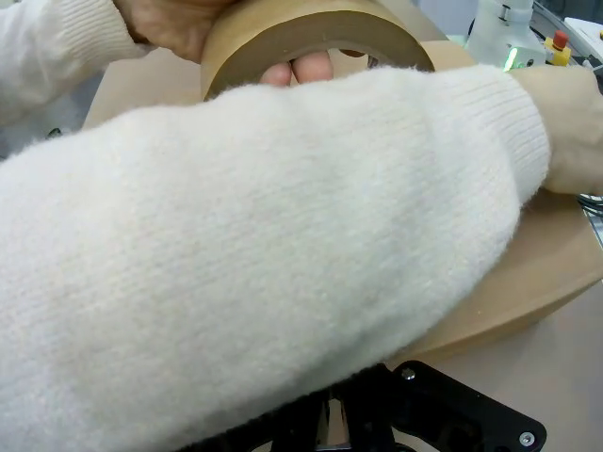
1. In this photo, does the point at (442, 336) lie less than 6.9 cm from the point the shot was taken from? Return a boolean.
false
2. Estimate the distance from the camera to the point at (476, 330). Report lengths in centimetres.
15.4 cm
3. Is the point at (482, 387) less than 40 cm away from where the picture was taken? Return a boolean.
true
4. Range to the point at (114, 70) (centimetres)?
52.0 cm
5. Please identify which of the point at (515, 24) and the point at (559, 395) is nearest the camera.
the point at (559, 395)
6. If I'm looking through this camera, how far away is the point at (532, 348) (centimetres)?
22.7 cm
